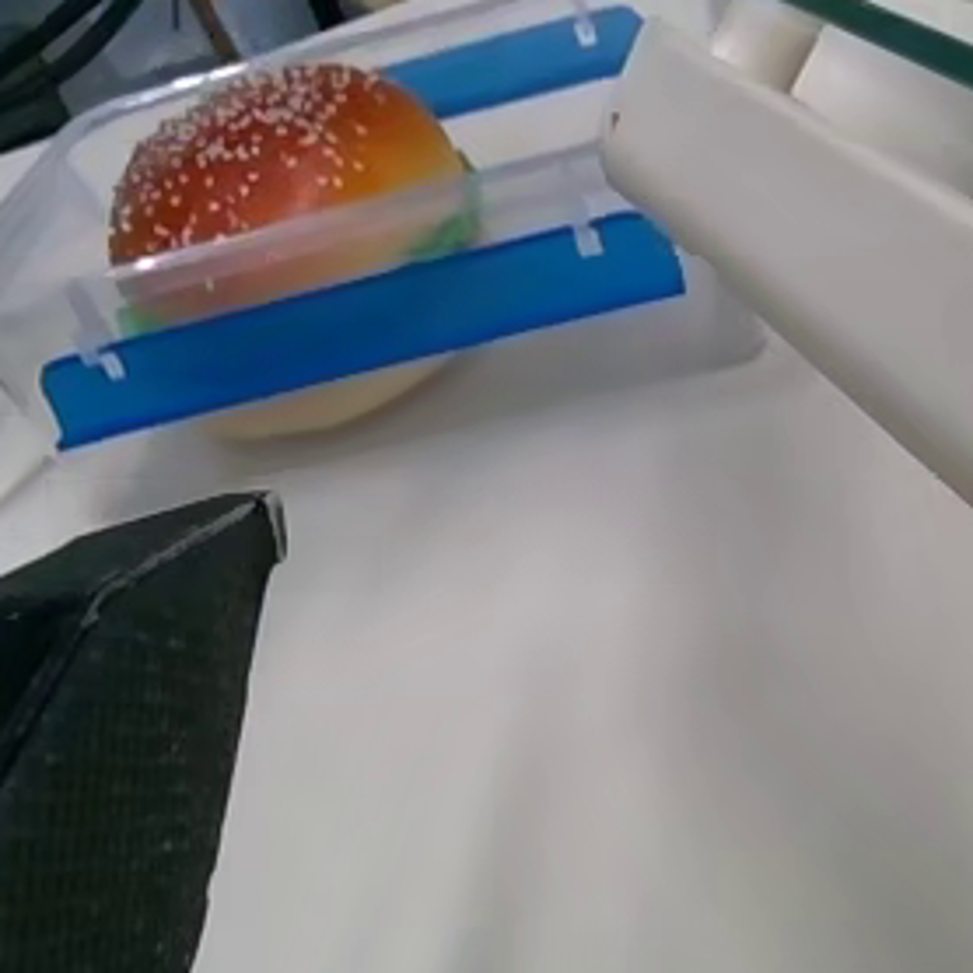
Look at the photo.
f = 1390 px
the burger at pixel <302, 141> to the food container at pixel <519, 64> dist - 4 inches
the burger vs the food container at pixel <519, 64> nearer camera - the burger
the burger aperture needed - 3 inches
